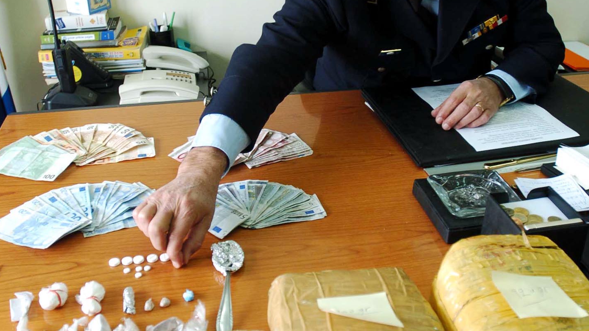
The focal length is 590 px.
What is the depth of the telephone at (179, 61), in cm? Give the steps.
Edges: (142, 55), (208, 63)
Real span parallel to the image plane ≈ 20.2 cm
Span in pixels = √((208 − 142)² + (63 − 55)²) = 66 px
Depth = focal length × real span ÷ span in pixels = 590 × 20.2 ÷ 66 = 180.6 cm
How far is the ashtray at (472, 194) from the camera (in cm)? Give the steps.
Edges: (427, 178), (517, 199)
Real span parallel to the image plane ≈ 14.0 cm
Span in pixels = √((517 − 427)² + (199 − 178)²) = 92 px
Depth = focal length × real span ÷ span in pixels = 590 × 14.0 ÷ 92 = 89.8 cm
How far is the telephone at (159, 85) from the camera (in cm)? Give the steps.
Edges: (118, 91), (198, 86)
Real span parallel to the image plane ≈ 21.7 cm
Span in pixels = √((198 − 118)² + (91 − 86)²) = 80 px
Depth = focal length × real span ÷ span in pixels = 590 × 21.7 ÷ 80 = 160.0 cm
